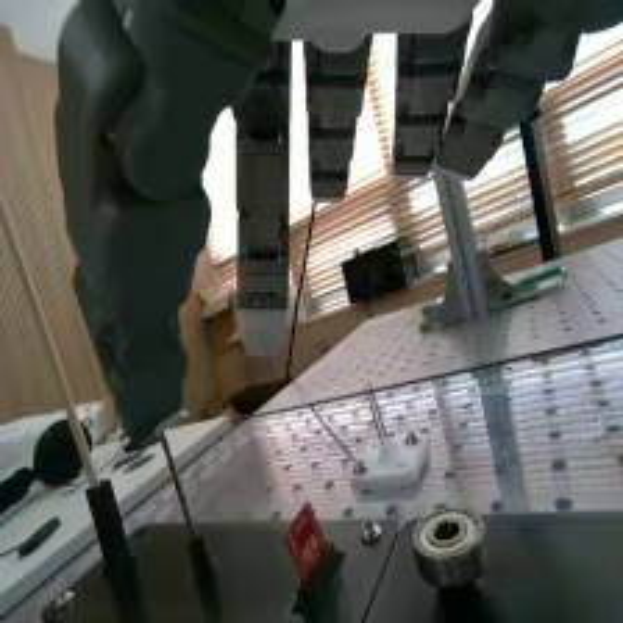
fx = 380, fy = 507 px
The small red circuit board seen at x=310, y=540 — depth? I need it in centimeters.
It's 16.0 centimeters away.
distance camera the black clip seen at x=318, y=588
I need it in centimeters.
Roughly 15.0 centimeters from the viewpoint.
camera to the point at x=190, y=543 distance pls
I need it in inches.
About 7.5 inches.
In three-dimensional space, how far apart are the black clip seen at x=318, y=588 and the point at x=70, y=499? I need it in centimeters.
Estimated: 73.4 centimeters.
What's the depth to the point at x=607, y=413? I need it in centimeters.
Estimated at 19.9 centimeters.
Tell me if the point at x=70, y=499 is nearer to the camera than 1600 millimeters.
Yes.
